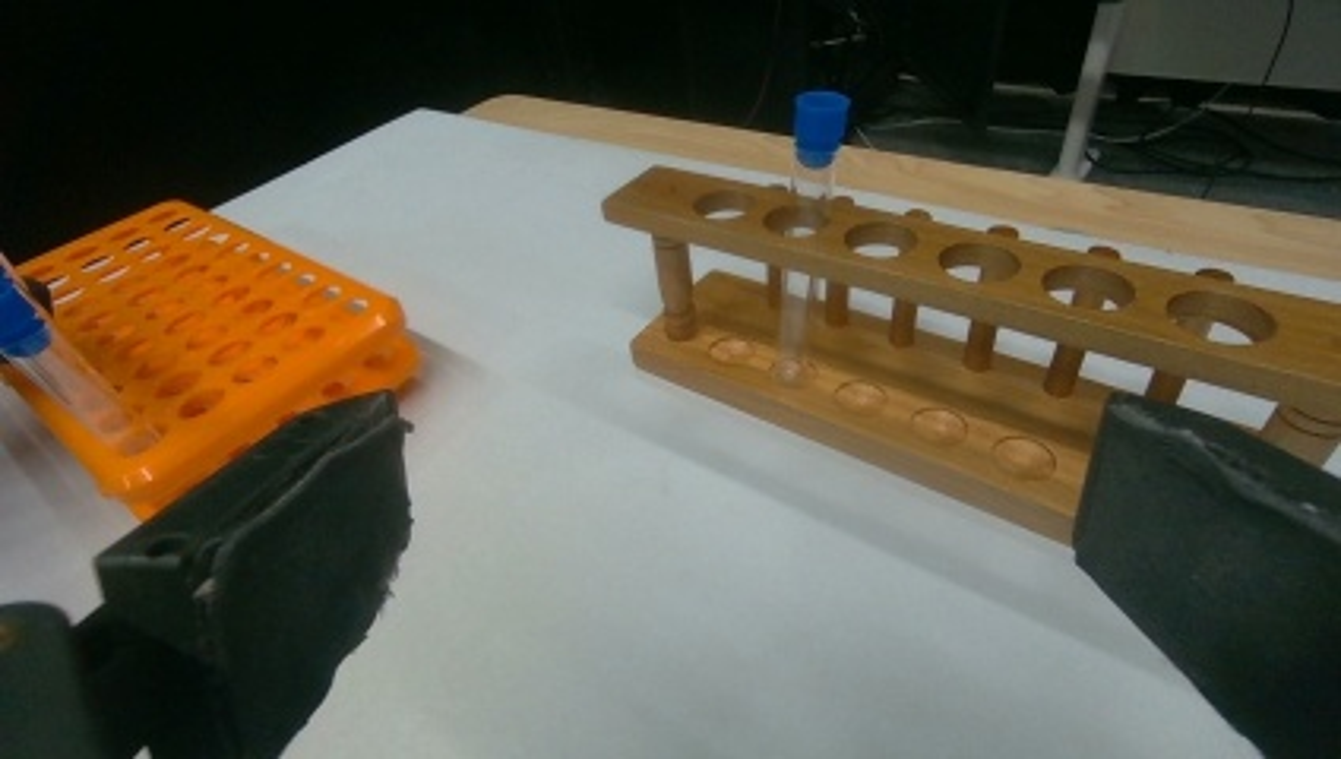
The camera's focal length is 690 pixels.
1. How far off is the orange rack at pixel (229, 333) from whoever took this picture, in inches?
11.7 inches.
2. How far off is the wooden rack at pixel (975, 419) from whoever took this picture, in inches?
9.8 inches.
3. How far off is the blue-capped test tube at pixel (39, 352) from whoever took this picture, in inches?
8.5 inches.
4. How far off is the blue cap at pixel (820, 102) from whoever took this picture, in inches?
8.3 inches.
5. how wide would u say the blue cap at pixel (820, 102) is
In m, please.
0.015 meters.
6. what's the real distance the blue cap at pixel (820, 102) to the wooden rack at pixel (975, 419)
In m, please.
0.125 meters.
